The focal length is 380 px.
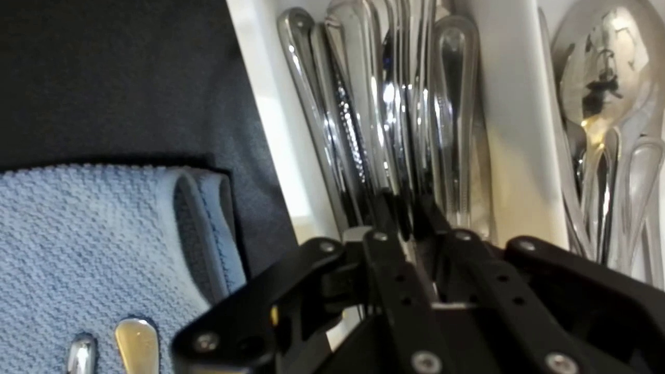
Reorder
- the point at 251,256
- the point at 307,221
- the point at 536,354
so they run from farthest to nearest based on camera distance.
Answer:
the point at 251,256
the point at 307,221
the point at 536,354

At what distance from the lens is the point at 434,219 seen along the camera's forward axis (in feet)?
0.49

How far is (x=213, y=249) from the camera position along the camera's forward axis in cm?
17.9

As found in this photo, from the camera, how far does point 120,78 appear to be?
17.5 cm

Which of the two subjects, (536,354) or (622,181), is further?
(622,181)

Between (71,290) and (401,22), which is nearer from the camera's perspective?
(401,22)

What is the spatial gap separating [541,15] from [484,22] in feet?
0.10

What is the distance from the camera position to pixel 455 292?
0.13 meters

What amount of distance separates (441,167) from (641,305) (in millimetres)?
89

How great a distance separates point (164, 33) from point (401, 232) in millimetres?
140

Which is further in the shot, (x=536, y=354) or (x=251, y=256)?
(x=251, y=256)

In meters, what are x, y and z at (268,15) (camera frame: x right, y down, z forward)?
(-0.024, -0.063, 0.140)

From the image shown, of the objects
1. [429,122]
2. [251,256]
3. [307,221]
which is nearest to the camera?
[307,221]

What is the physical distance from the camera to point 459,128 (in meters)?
0.17

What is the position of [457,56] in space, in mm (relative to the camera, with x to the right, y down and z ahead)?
(52, -56, 162)

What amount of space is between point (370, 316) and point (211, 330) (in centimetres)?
3.7

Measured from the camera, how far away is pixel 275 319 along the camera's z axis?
95mm

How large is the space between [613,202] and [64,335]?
27.5cm

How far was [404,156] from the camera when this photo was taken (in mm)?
166

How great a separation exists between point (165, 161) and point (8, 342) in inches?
4.75

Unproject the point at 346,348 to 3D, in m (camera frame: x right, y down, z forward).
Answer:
(0.003, 0.035, 0.084)

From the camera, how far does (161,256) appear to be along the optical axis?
16.6cm

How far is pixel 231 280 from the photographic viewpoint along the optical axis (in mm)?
190
